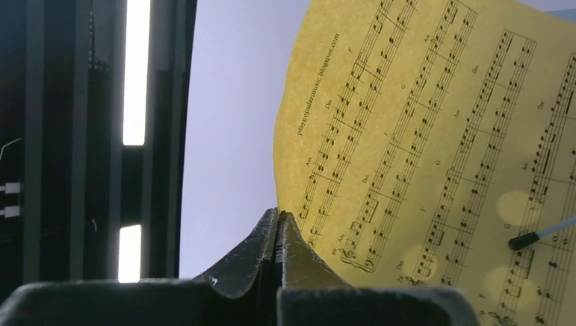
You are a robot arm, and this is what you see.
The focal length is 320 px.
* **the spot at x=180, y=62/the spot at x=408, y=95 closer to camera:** The spot at x=408, y=95.
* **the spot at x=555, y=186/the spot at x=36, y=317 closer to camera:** The spot at x=36, y=317.
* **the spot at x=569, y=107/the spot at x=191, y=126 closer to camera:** The spot at x=569, y=107.
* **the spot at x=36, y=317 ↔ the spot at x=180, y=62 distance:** 1821 millimetres.
